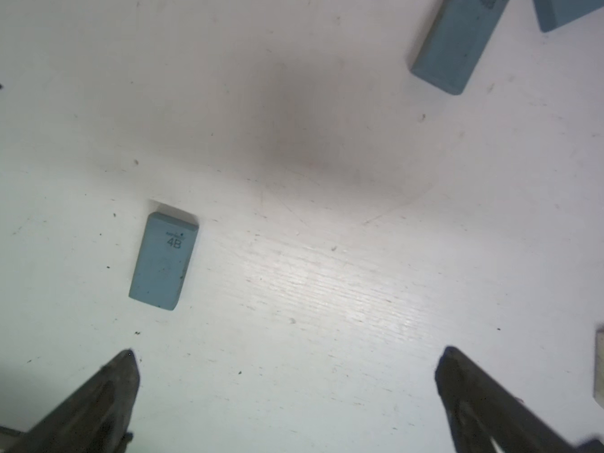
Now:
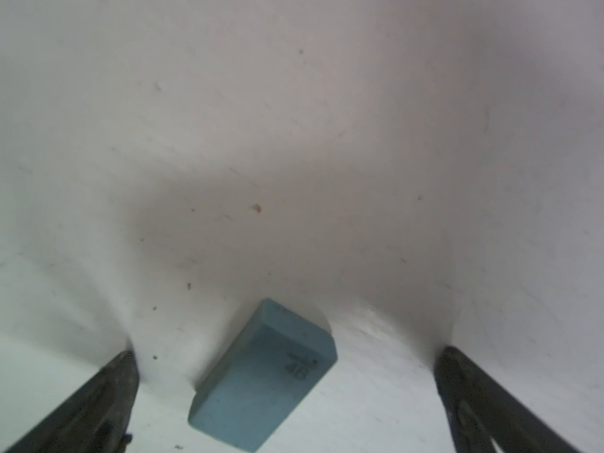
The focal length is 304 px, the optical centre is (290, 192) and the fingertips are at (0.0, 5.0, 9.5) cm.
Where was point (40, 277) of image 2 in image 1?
[41, 230]
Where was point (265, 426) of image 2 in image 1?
[171, 287]
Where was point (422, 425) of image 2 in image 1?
[276, 277]
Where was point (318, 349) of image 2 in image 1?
[183, 227]
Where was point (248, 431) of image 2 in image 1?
[162, 292]
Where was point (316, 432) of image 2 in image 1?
[214, 298]
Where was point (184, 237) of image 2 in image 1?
[105, 187]
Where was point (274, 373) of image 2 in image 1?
[162, 248]
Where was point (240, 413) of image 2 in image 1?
[153, 280]
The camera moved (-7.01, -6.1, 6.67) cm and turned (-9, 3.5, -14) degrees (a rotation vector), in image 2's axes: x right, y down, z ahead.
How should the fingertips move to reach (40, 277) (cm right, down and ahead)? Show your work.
Match in image 1: (41, 230)
Lens distortion: small
With the camera's turn undone = (41, 230) rotated by (9, -3.5, 14) degrees = (10, 116)
Shift in y = 116 - 277 = -161 px
Pixels from centre = 116 - 192 = -76 px
Depth = (focal length * move down - pixels from centre * move ahead) / shift = (304 * (-6.1) - (-76) * 6.67) / (-161) = (-1854.4 - (-506.92)) / (-161) = -1347.48 / (-161) = 8.4 cm
Right of the camera = (x - centre x) * depth / focal length = (40 - 290) * 8.4 / 304 = -6.9 cm
Down from the camera = (y - centre y) * depth / focal length = (277 - 192) * 8.4 / 304 = 2.3 cm
Offset = (right, down, depth) - fingertips = (-6.9, 2.3, 8.4) - (0.0, 5.0, 9.5) = (-6.9, -2.7, -1.1) cm
Between the fingers? no
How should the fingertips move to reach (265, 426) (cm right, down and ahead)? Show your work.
Match in image 1: (171, 287)
Lens distortion: small
With the camera's turn undone = (171, 287) rotated by (9, -3.5, 14) degrees = (139, 206)
Shift in y = 206 - 426 = -220 px
Pixels from centre = 206 - 192 = 14 px
Depth = (focal length * move down - pixels from centre * move ahead) / shift = (304 * (-6.1) - 14 * 6.67) / (-220) = (-1854.4 - 93.38) / (-220) = -1947.78 / (-220) = 8.9 cm
Right of the camera ≈ -0.7 cm
Down from the camera ≈ 6.5 cm
Offset = (right, down, depth) - fingertips = (-0.7, 6.5, 8.9) - (0.0, 5.0, 9.5) = (-0.7, 1.5, -0.6) cm
Between the fingers? yes
